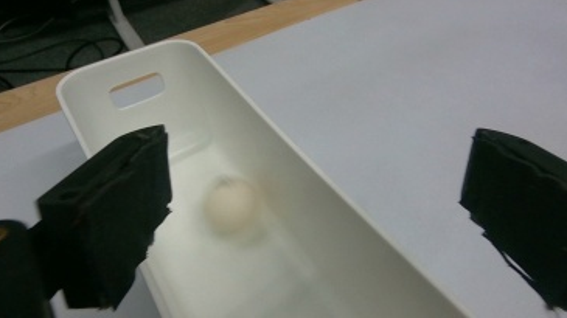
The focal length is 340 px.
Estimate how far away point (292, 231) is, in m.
0.240
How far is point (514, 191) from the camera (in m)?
0.075
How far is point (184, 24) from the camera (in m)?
1.682
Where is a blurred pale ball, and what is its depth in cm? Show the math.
Location: (230, 203)
Edge pixels: (208, 222), (255, 191)
Size in pixels = √((255 - 208)² + (222 - 191)²) = 56 px
True size ≈ 4.1 cm
Depth = focal length · true size / size in pixels = 340 · 4.1 / 56 = 24.9 cm
